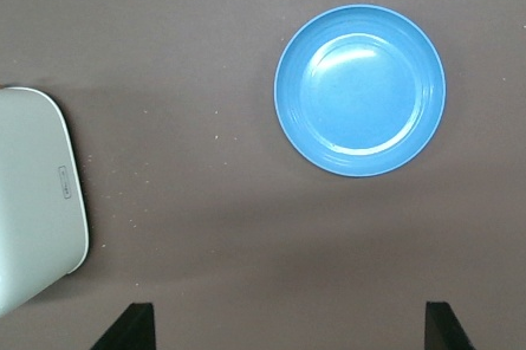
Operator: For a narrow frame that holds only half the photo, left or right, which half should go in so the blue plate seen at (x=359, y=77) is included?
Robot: Right
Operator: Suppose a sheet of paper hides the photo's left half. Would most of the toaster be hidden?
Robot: Yes
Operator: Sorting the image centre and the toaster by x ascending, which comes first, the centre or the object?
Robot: The object
